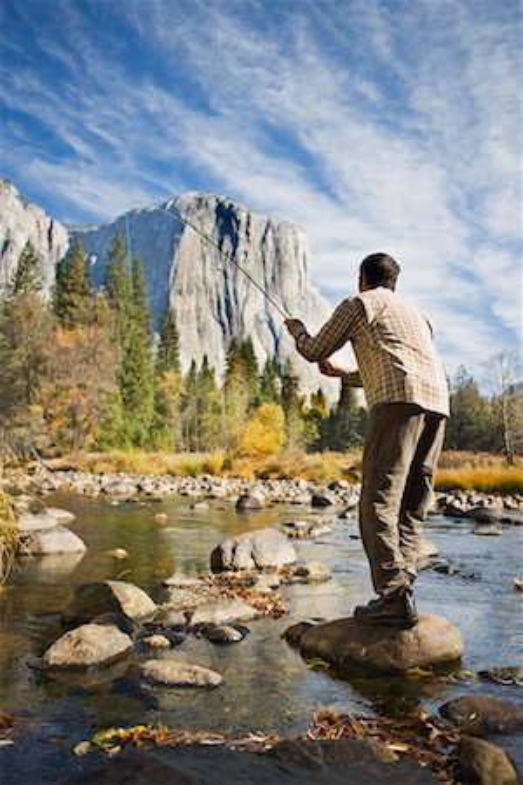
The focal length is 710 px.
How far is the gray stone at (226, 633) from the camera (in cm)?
447.3
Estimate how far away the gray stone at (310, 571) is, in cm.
687.1
